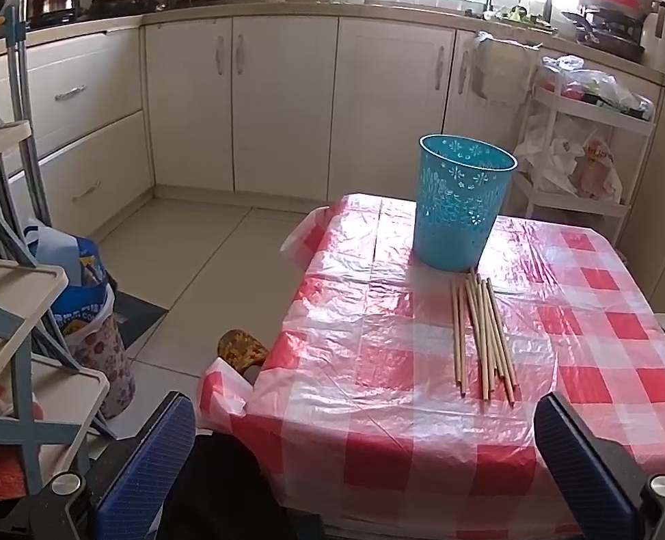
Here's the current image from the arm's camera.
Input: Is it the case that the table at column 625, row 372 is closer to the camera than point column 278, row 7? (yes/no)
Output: Yes.
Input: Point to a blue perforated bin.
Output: column 458, row 202
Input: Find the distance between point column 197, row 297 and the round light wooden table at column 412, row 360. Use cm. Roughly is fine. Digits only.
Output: Not found.
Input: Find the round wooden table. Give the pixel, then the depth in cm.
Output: Not found.
